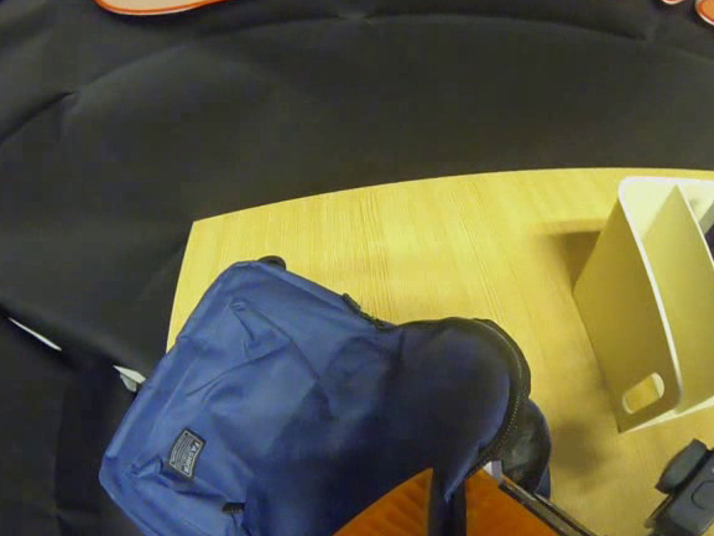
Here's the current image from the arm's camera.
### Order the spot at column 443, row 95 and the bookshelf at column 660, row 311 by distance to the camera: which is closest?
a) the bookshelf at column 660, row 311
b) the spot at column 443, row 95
a

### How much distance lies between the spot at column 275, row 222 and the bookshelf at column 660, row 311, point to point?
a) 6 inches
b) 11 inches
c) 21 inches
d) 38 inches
c

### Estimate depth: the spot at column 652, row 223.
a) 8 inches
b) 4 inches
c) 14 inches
c

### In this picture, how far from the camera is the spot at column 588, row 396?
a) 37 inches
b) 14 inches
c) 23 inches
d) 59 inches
b

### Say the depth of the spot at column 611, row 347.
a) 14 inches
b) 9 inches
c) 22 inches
a

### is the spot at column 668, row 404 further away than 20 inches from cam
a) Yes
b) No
b

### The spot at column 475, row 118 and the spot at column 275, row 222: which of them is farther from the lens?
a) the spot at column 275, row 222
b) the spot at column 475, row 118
a

